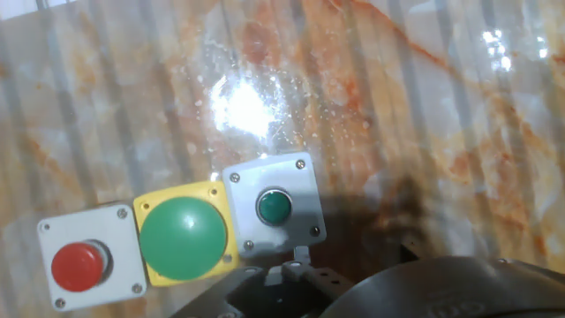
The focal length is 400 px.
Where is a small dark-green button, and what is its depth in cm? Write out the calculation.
Position in the image: (274, 204)
Edge pixels: (274, 190), (274, 225)
Span in pixels = 225 - 190 = 35 px
Real span ≈ 2.6 cm
Distance = focal length * real span / span in pixels = 400 * 2.6 / 35 = 29.7 cm
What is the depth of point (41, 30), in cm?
36.3
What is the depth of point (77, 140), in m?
0.367
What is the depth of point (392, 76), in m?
0.383
